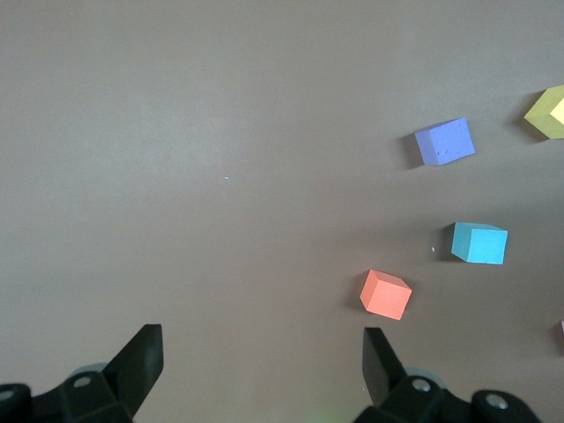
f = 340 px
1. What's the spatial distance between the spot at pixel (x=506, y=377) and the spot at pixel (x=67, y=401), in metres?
approximately 0.809 m
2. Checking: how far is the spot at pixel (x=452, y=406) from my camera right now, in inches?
approximately 4.0 in
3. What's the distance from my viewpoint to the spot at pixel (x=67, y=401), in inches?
approximately 3.8 in
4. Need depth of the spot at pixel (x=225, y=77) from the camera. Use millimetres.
approximately 590 mm
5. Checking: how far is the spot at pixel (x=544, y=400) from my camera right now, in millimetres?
approximately 677 mm
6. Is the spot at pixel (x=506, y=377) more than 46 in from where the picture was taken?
no
